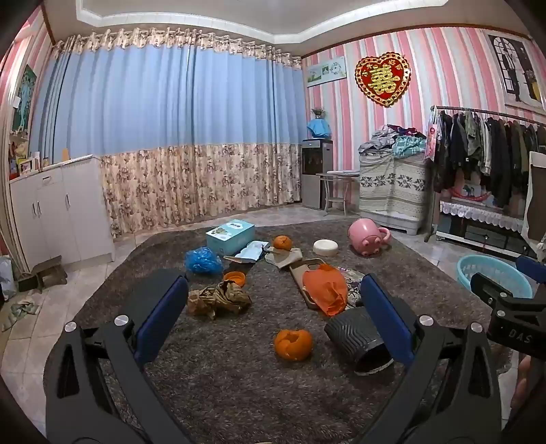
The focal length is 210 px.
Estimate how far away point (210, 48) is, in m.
2.052
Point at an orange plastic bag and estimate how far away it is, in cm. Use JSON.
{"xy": [324, 289], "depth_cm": 30.7}
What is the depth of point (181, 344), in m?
0.226
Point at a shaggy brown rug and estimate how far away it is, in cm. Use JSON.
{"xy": [239, 376], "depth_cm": 18.5}
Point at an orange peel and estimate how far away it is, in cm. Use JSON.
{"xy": [293, 344], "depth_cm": 20.4}
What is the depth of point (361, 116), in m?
2.488
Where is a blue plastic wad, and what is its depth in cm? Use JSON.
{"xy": [202, 261], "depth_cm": 38.7}
